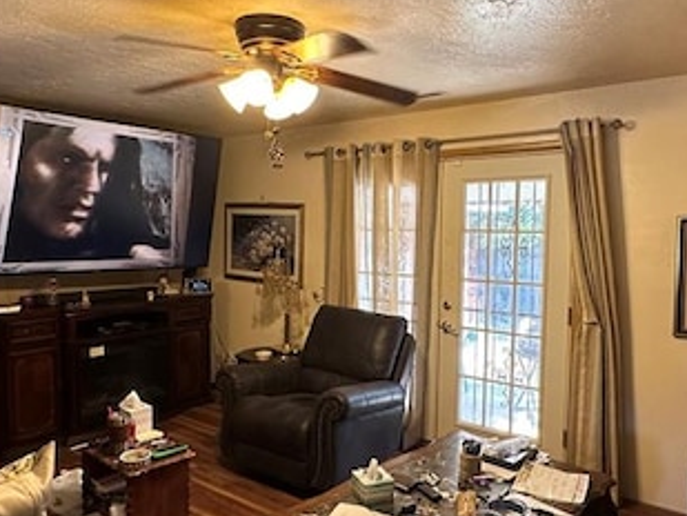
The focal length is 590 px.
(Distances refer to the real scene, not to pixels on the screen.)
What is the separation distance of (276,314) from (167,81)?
227 centimetres

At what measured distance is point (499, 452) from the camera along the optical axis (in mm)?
2545

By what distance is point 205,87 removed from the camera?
355 centimetres

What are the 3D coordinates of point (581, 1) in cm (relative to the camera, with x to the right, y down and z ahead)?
(87, -93, 212)

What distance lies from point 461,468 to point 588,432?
132 cm

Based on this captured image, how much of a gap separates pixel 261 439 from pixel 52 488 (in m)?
1.68

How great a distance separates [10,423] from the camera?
3844 millimetres

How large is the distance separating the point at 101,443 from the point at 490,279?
246cm

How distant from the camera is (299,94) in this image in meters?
2.24

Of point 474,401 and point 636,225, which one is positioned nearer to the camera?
point 636,225

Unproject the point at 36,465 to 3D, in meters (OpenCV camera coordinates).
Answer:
(-0.93, 0.63, 1.80)

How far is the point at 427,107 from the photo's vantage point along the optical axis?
4.01 m

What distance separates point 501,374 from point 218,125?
3.03 metres

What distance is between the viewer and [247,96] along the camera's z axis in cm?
221

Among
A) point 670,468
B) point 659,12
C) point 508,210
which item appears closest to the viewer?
point 659,12

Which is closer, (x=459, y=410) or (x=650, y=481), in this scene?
(x=650, y=481)

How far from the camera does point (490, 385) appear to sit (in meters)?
3.83

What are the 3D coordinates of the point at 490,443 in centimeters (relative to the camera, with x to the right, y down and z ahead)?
(69, 87, 270)

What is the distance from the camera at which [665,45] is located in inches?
102

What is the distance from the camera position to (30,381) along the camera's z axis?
13.0 ft

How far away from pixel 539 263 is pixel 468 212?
589mm

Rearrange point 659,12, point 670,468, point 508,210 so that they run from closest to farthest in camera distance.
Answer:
point 659,12 → point 670,468 → point 508,210

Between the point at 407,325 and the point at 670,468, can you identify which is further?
the point at 407,325
